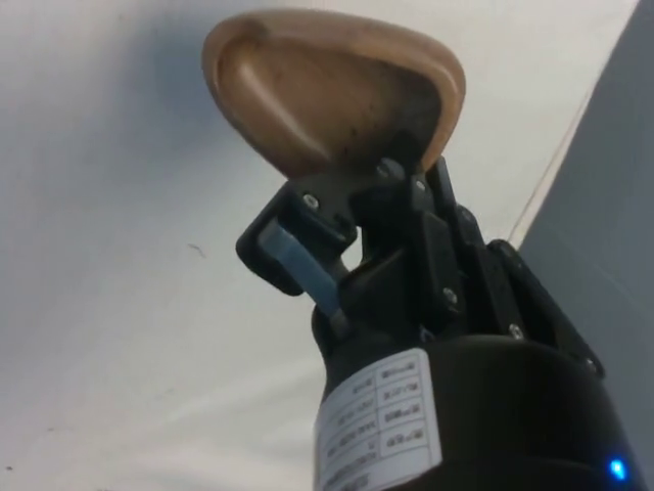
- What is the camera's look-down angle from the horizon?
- 41 deg
